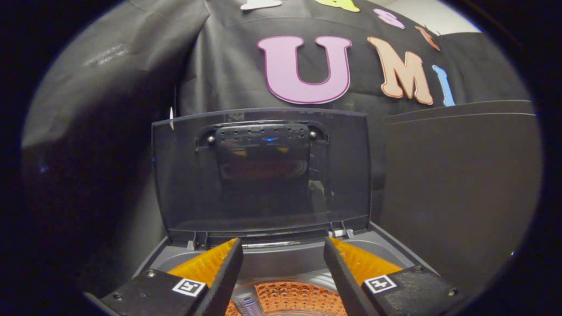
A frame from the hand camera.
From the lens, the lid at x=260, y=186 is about 0.246 m away.
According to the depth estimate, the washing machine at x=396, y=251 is 0.177 m from the camera.
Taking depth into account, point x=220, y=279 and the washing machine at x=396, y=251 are 0.234 m apart.
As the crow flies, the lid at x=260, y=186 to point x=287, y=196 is 0.042 m.
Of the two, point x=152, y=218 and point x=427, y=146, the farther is point x=152, y=218.
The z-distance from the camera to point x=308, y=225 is 0.254 m.
